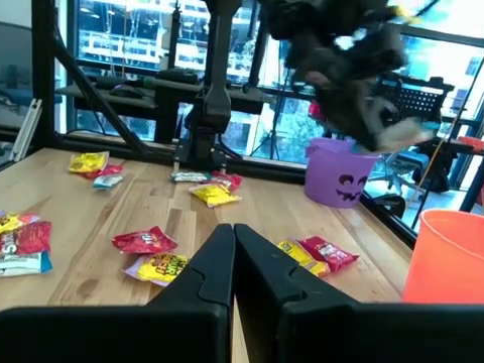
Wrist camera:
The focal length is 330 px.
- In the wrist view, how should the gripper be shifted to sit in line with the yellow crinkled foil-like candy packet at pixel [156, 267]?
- left 6.6 centimetres and down 16.8 centimetres
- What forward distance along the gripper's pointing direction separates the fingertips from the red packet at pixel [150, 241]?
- 25.8 centimetres
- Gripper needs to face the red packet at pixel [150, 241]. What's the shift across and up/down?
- left 7.8 centimetres and down 15.6 centimetres
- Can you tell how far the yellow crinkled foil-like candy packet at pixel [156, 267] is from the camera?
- 37.5 centimetres
